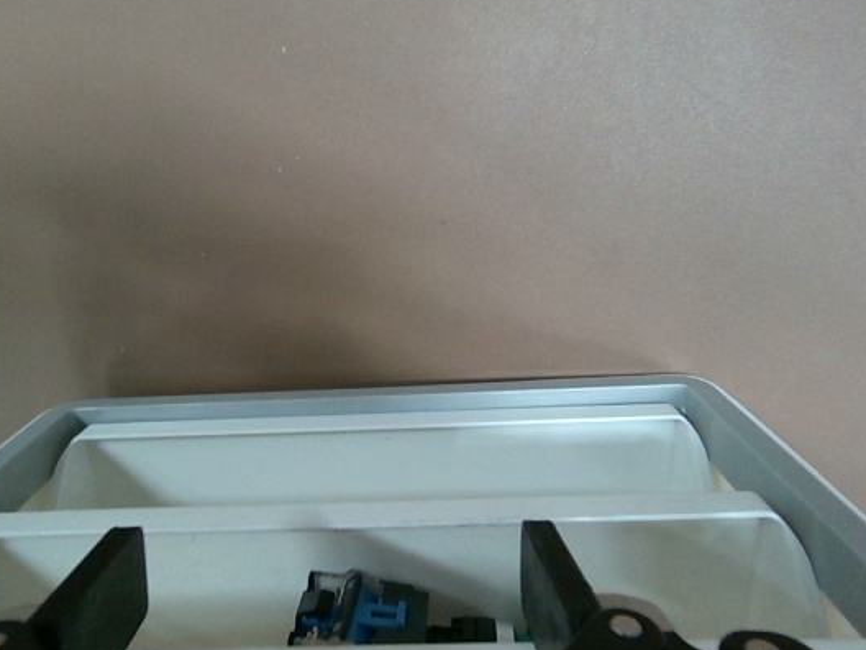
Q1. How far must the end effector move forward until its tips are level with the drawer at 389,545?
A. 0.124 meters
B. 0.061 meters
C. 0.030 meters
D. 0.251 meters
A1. C

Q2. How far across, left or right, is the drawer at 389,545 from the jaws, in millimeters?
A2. 14 millimeters to the right

